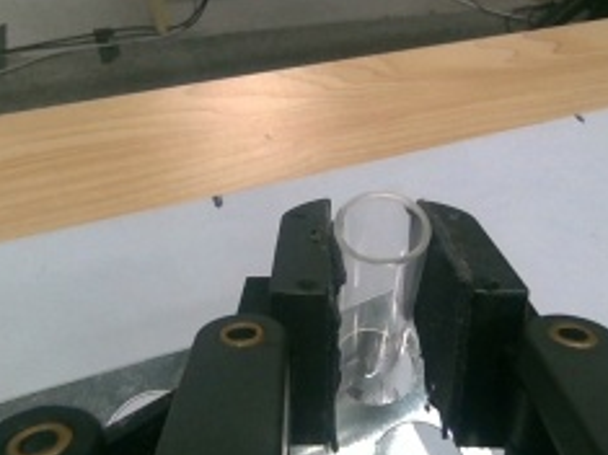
Seen from the camera, the wooden strip at (89, 164) lies at a depth of 0.28 m.
The additional distance from the camera to the spot at pixel (342, 130), beyond the spot at pixel (482, 296), is 0.23 m.
Between the spot at pixel (322, 24) and the spot at pixel (371, 370), the one that lies farther from the camera is the spot at pixel (322, 24).
The direct distance between the spot at pixel (482, 296) and the wooden strip at (89, 164) works out to 0.25 m.
The estimated distance from the spot at pixel (322, 24) to the spot at pixel (557, 241) is 1.42 m.
Going straight from the spot at pixel (417, 277) to the spot at pixel (371, 370) covers 0.02 m.
The z-distance from the camera to the spot at pixel (417, 277) is 0.09 m.
Measured from the camera, the spot at pixel (203, 14) is 1.53 m away.
